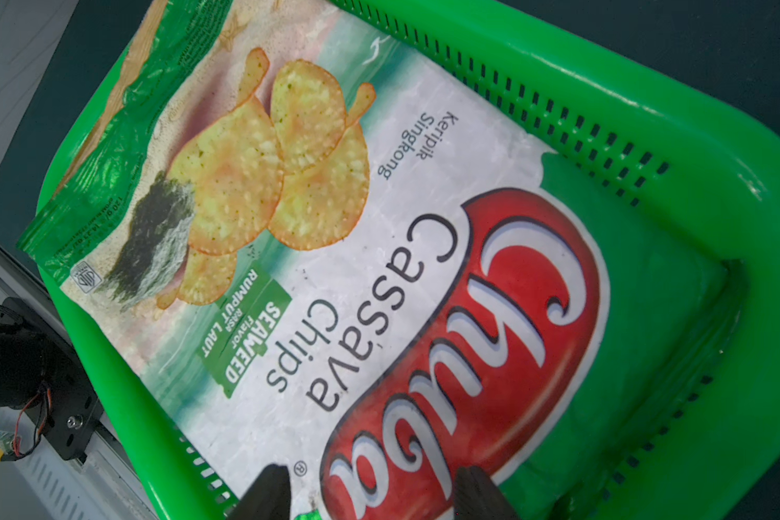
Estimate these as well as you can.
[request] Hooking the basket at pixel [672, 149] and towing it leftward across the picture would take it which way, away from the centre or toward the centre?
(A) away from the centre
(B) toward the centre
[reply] (B)
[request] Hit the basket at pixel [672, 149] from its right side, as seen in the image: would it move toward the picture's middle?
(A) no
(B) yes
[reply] (B)
